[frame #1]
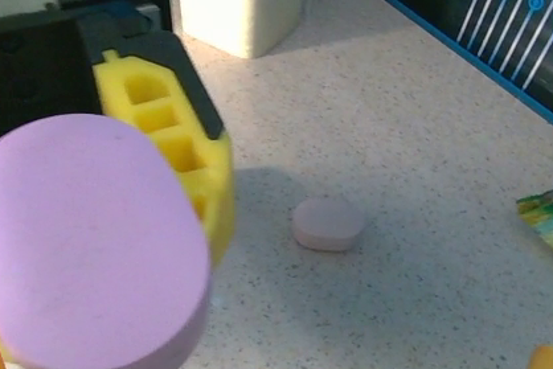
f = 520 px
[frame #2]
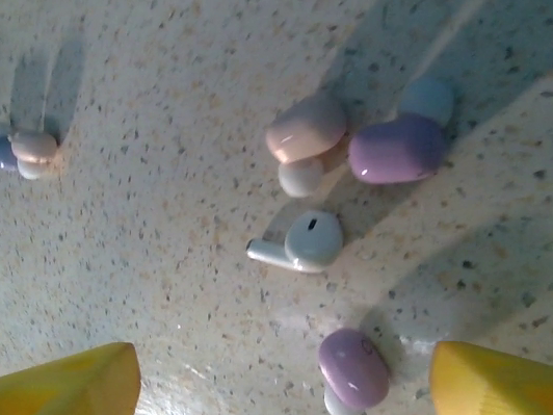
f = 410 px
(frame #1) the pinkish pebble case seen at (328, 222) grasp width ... 2.4 inches
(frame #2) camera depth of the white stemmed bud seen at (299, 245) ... 4.2 inches
